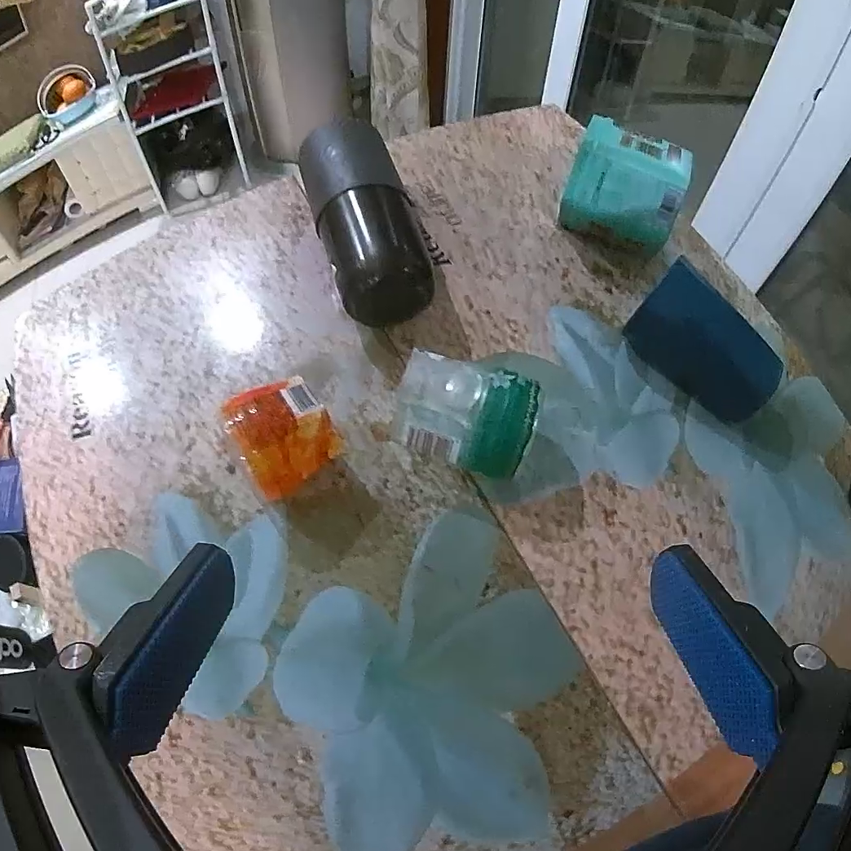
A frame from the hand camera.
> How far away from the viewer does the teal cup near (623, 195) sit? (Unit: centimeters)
34.5 centimeters
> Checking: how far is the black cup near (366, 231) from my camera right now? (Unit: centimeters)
31.7 centimeters
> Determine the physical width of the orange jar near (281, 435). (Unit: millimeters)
54 millimeters
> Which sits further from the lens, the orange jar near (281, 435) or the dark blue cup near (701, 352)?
the dark blue cup
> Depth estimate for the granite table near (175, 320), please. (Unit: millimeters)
359 millimeters
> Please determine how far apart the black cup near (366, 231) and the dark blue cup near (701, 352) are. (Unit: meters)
0.242 meters
